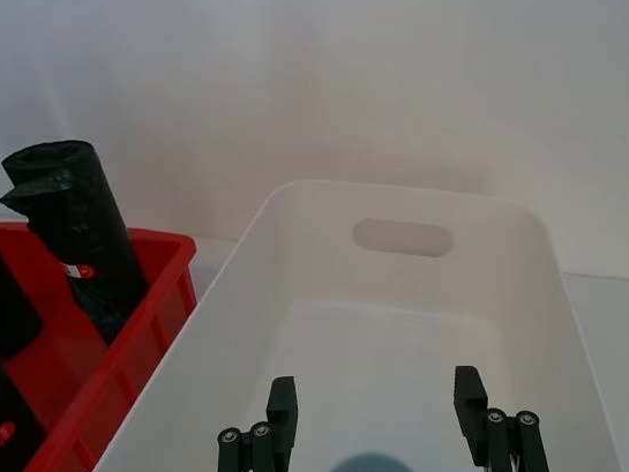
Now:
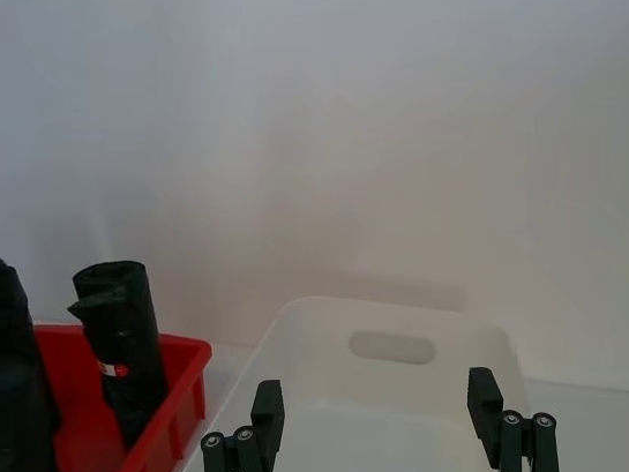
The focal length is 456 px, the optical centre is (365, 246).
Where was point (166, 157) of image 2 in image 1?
[118, 10]
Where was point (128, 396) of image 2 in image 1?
[100, 298]
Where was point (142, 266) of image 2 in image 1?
[90, 146]
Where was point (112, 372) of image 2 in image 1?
[76, 273]
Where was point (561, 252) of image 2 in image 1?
[611, 119]
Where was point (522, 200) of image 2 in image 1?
[568, 51]
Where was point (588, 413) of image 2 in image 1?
[623, 307]
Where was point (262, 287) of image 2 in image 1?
[254, 173]
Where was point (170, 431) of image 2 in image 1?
[153, 334]
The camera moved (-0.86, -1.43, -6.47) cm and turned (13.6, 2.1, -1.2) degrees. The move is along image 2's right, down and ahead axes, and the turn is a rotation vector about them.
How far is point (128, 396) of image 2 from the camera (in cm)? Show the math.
In image 1: (100, 298)
Lens distortion: small
Corrected for the turn = (100, 298) rotated by (-13.6, -2.1, 1.2) degrees = (59, 409)
Parallax in x = 59 - 128 = -69 px
Pixels from centre = 59 - 365 = -306 px
Depth = (focal length * move right - pixels from centre * move ahead) / parallax = (456 * (-0.86) - (-306) * (-6.47)) / (-69) = (-392.16 - 1979.82) / (-69) = -2371.98 / (-69) = 34.4 cm
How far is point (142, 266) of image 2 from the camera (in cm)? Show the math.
In image 1: (90, 146)
Lens distortion: small
Corrected for the turn = (90, 146) rotated by (-13.6, -2.1, 1.2) degrees = (75, 249)
Parallax in x = 75 - 142 = -67 px
Pixels from centre = 75 - 365 = -290 px
Depth = (focal length * move right - pixels from centre * move ahead) / parallax = (456 * (-0.86) - (-290) * (-6.47)) / (-67) = (-392.16 - 1876.3) / (-67) = -2268.46 / (-67) = 33.9 cm
